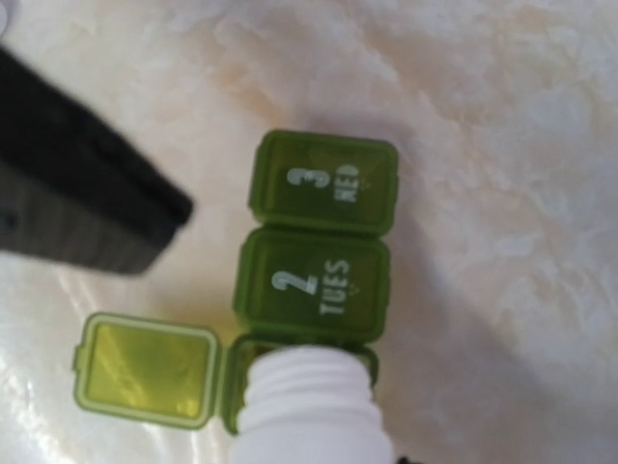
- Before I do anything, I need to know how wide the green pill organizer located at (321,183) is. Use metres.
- about 0.028 metres
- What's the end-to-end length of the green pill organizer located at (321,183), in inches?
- about 1.6 inches
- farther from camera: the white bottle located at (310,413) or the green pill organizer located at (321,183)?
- the green pill organizer
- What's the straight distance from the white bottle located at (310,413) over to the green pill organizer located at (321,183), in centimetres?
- about 7.0 centimetres
